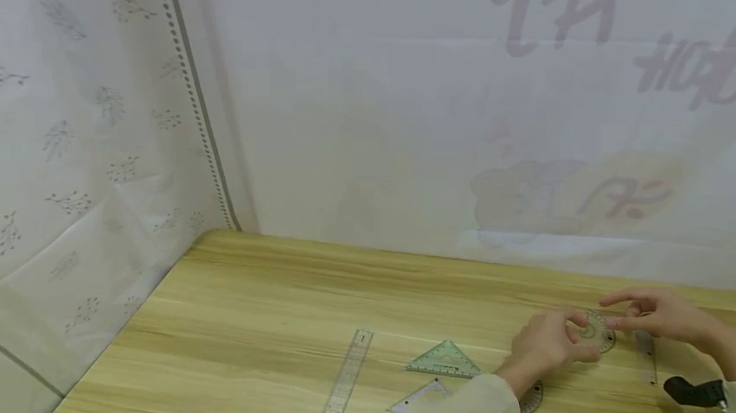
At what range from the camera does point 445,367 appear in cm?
52.4

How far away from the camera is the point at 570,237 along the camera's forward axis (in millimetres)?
627

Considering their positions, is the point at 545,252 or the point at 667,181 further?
the point at 545,252

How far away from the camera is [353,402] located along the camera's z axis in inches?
19.19

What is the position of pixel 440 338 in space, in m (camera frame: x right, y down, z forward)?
(0.105, 0.213, 0.564)

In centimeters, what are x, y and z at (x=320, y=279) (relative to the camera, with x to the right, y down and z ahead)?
(-7.8, 13.3, 65.7)

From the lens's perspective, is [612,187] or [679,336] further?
[612,187]

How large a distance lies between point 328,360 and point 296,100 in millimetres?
383

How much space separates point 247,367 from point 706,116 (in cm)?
68.0

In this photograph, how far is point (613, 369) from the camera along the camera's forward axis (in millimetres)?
512

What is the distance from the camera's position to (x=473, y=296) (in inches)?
24.37

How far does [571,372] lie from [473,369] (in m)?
0.128

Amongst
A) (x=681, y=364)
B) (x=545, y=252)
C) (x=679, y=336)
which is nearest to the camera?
(x=679, y=336)

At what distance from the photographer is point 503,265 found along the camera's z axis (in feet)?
2.182

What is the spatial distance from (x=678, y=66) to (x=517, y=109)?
17.8cm

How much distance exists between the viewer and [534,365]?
1.381 ft

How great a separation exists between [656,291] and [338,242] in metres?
0.492

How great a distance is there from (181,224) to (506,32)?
561 mm

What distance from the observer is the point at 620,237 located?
2.004 ft

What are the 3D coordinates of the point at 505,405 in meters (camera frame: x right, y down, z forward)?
(0.131, 0.211, 0.360)

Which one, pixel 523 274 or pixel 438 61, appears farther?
pixel 523 274

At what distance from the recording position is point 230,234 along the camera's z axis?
0.735 metres

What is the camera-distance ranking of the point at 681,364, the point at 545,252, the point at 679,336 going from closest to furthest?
the point at 679,336
the point at 681,364
the point at 545,252
